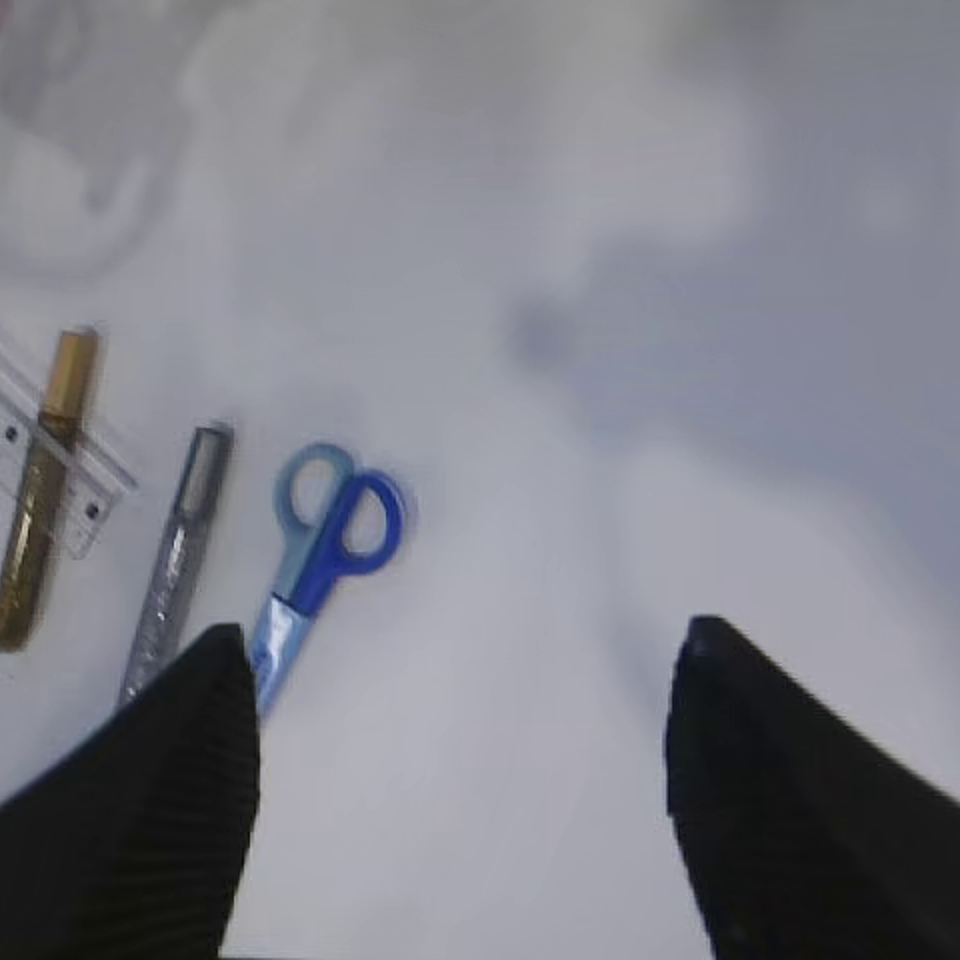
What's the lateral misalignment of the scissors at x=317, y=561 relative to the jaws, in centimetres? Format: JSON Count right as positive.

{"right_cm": -5}

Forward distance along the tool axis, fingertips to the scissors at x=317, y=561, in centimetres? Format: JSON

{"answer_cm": 20}

